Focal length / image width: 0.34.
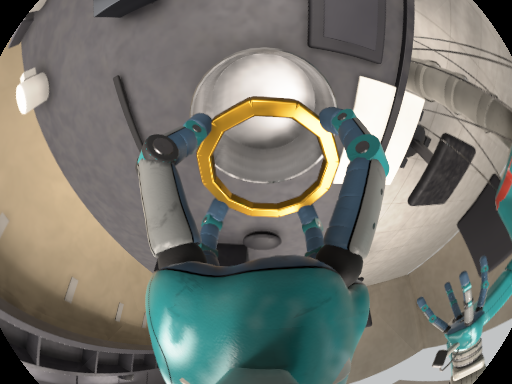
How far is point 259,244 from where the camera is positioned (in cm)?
51.4

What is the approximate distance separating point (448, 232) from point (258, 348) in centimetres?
510.2

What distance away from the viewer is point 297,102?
0.087 m

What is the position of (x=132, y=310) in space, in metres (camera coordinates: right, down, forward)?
(-1.884, 1.808, 1.752)

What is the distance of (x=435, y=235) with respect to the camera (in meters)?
2.197

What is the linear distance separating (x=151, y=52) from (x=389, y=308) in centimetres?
666.4

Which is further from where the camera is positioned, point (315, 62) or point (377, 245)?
point (377, 245)

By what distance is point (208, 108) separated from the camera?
244mm

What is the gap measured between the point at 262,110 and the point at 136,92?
0.304 metres

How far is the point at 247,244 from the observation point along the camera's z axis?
523 millimetres

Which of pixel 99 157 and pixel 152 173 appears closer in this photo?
pixel 152 173

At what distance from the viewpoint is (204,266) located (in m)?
0.041

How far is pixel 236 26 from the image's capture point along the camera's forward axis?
17.3 centimetres

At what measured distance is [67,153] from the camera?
0.310 metres

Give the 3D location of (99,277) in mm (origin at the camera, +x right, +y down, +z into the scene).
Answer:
(-1893, 1034, 1322)

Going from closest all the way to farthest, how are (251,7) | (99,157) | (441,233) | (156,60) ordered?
(251,7) < (156,60) < (99,157) < (441,233)

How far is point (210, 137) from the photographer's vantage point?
4.05 inches

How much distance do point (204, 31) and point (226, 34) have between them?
0.116 ft

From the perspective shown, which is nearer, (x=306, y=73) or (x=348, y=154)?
(x=348, y=154)

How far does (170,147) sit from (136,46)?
310mm

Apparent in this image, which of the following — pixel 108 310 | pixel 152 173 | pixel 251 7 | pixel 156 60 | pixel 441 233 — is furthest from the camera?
pixel 441 233

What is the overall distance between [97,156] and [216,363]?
0.538m

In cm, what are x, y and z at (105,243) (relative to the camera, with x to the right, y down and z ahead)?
(-188.3, 64.4, 154.5)
